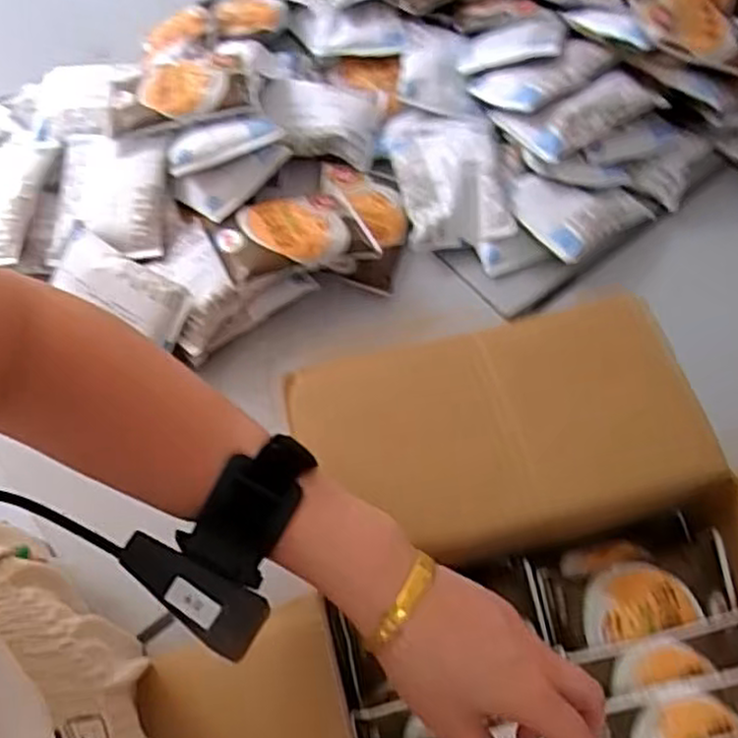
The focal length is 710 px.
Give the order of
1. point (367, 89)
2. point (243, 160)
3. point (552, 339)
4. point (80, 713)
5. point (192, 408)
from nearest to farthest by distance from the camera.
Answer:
point (192, 408) < point (80, 713) < point (552, 339) < point (243, 160) < point (367, 89)

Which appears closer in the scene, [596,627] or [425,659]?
[425,659]

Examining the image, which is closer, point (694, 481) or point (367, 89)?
point (694, 481)

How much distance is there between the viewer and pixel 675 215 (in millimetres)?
678

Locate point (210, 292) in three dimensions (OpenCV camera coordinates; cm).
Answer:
(-12.7, -6.1, 56.2)

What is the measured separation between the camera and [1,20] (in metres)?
1.061

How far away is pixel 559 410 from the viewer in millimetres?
464

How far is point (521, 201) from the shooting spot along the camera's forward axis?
62.2 cm

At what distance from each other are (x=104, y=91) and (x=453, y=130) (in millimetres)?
322

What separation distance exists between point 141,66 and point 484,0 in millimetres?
352

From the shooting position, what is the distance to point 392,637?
0.306m

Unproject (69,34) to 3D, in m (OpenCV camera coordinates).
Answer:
(-0.440, -0.491, 1.037)

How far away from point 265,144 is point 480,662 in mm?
453

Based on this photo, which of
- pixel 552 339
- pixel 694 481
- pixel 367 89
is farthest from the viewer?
pixel 367 89

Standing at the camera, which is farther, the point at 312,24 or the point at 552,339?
the point at 312,24

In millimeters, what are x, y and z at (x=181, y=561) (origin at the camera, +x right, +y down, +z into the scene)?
(-84, 86, 315)

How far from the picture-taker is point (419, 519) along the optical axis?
0.424m

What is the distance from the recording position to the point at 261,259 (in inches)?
22.19

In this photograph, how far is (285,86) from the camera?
68.3cm

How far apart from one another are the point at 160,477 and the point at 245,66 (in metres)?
0.445

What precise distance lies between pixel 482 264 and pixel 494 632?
0.379 metres

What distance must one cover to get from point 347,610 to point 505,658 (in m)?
0.073

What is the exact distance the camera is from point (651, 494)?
43.6 cm
